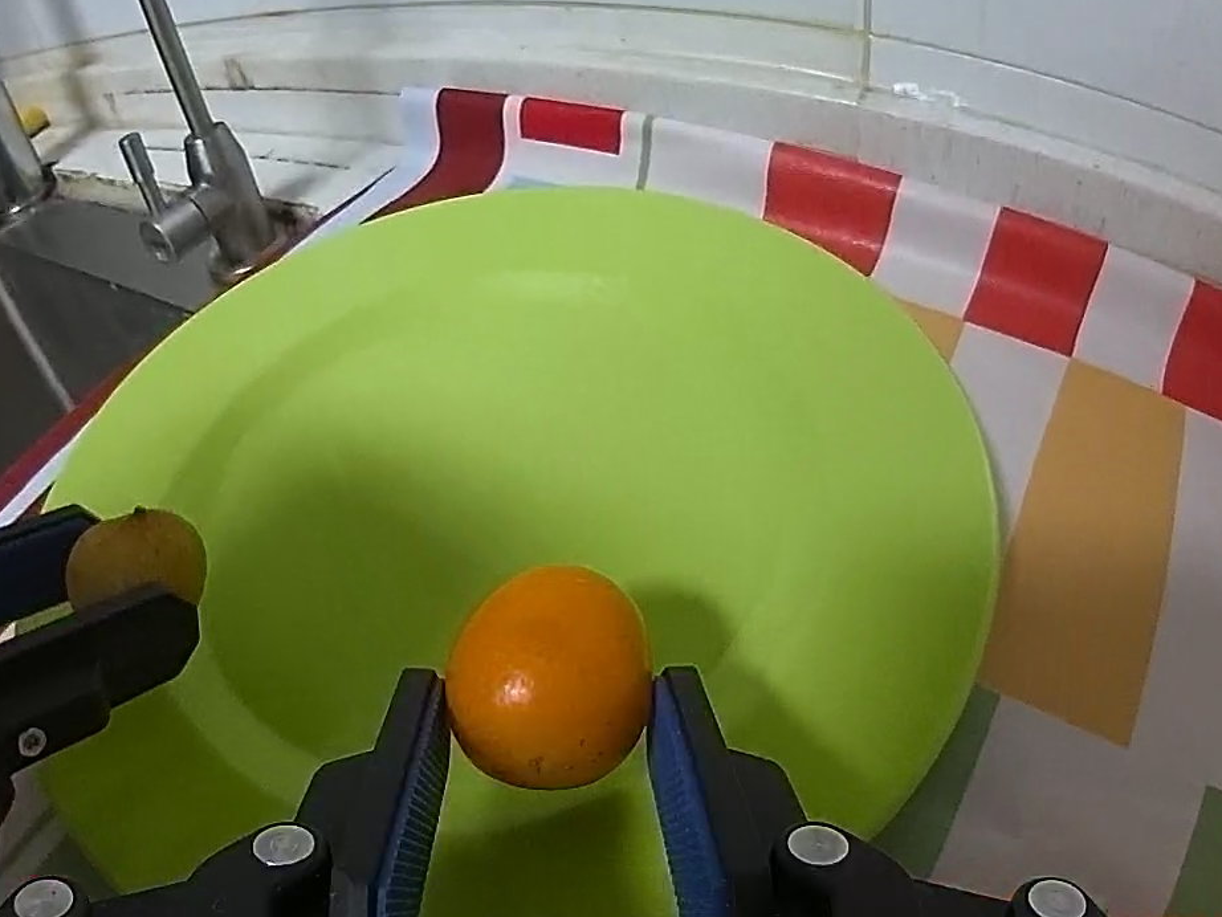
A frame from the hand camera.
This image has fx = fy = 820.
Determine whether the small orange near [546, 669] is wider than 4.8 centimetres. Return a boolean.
false
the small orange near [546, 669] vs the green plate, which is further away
the green plate
